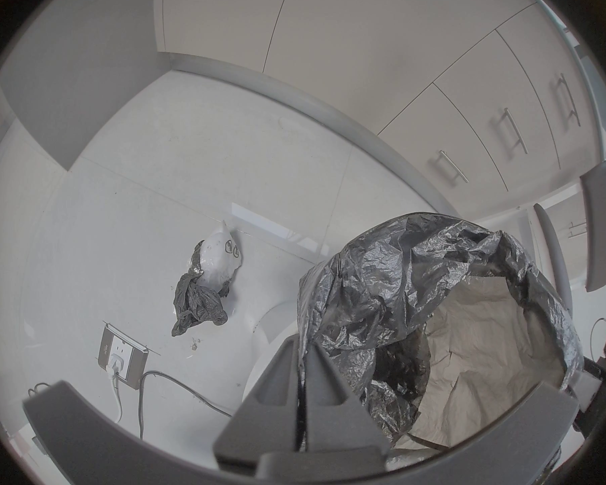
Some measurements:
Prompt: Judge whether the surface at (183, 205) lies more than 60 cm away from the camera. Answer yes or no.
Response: No

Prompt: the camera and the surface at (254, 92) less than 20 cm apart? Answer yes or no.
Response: No

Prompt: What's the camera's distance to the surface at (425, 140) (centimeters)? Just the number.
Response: 39.0

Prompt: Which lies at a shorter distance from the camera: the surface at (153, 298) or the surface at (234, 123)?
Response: surface at (153, 298)

